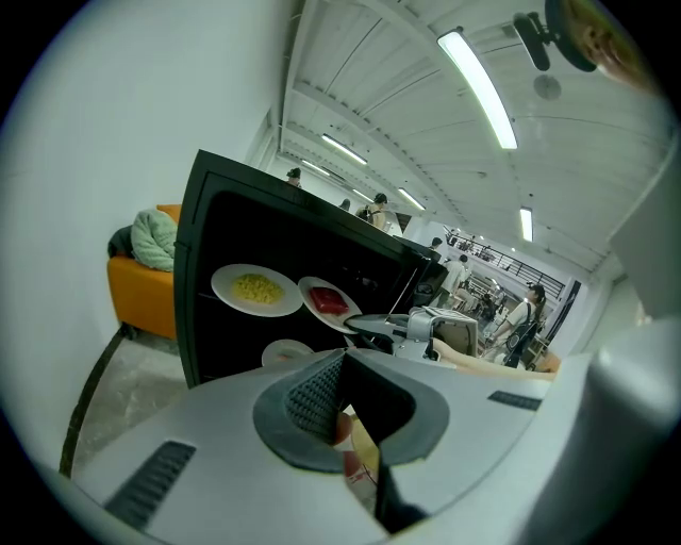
**Do you think pixel (400, 153) or pixel (422, 131) is closer to the camera?**
pixel (422, 131)

**I'd like to know the distance between pixel (422, 131) and pixel (435, 159).**
about 0.7 m

**is pixel (466, 344) behind pixel (342, 137) depth-wise
(yes/no)**
no

**Can you tell if pixel (435, 159) is closer to the camera than pixel (266, 312)? (yes/no)**
no

**Depth to pixel (453, 159), please.**
about 2.0 m

**What's the length of the vector from pixel (466, 344) to pixel (342, 137)?**
about 4.2 m

**How far are pixel (266, 312) and pixel (453, 159) from each other?**
about 3.3 m

